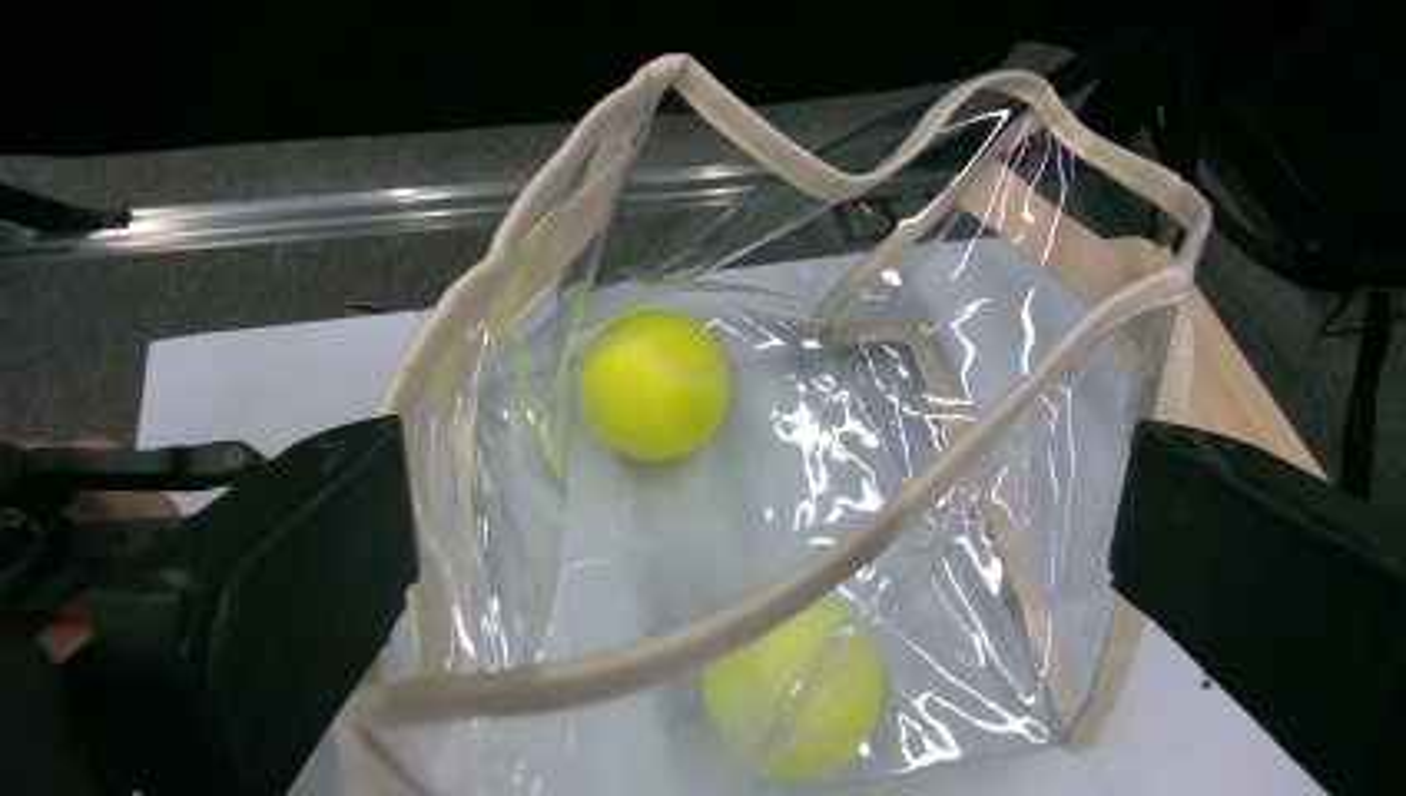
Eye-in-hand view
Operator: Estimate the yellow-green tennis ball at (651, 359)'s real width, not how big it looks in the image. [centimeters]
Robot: About 6 centimeters
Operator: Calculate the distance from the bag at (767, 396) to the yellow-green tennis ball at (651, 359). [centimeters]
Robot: About 8 centimeters
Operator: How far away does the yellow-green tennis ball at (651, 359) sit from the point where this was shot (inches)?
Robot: About 12 inches
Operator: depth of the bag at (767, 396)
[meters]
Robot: About 0.37 meters
